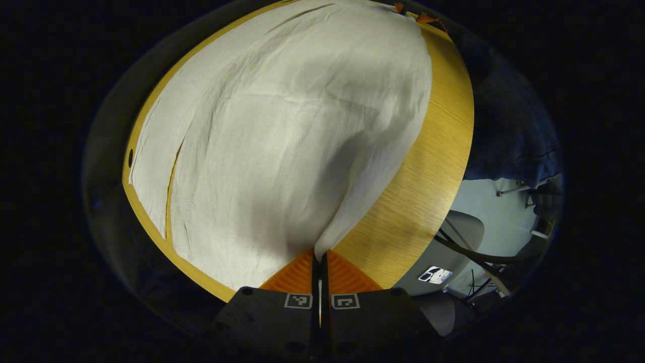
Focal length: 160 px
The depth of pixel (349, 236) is 12.2 centimeters.
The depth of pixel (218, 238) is 14.5 centimeters.
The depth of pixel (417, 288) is 41.0 centimeters.
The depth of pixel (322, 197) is 12.2 centimeters.
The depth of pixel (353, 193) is 11.7 centimeters.
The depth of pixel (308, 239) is 13.0 centimeters.
